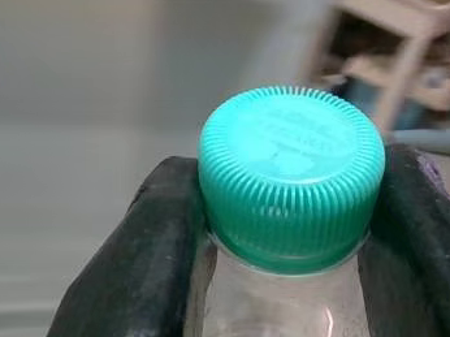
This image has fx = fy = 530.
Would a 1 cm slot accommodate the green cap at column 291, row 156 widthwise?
No
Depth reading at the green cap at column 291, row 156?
Approx. 8.1 cm
